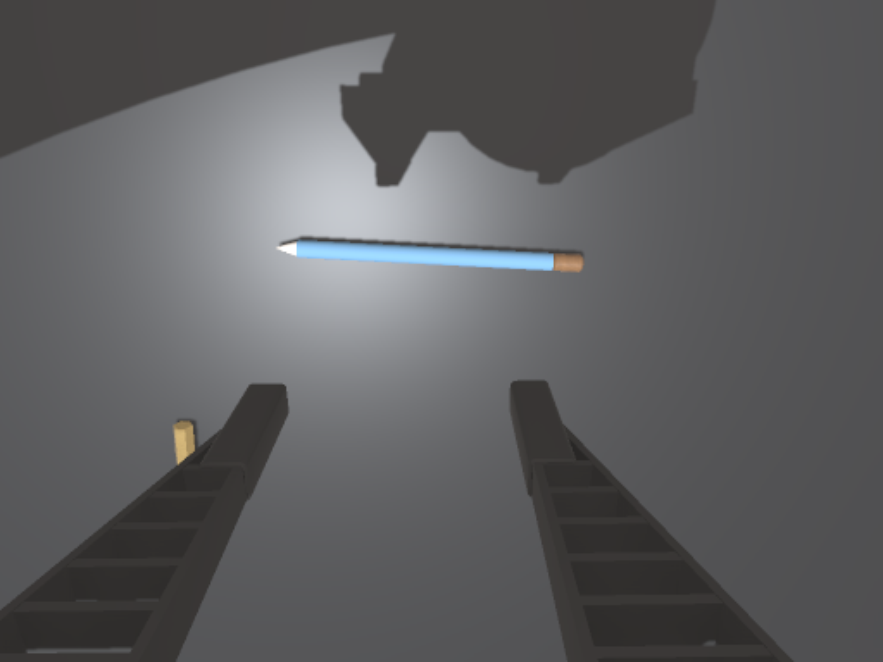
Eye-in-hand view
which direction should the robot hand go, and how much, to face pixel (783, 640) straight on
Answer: 0.214 m right and 0.239 m down
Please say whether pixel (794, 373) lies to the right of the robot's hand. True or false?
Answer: true
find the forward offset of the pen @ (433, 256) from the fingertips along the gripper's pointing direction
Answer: 0.128 m
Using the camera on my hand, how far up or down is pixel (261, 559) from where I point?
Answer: 0.172 m down
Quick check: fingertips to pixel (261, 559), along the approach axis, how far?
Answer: 0.137 m
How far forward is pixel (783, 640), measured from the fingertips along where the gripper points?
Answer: 0.142 m
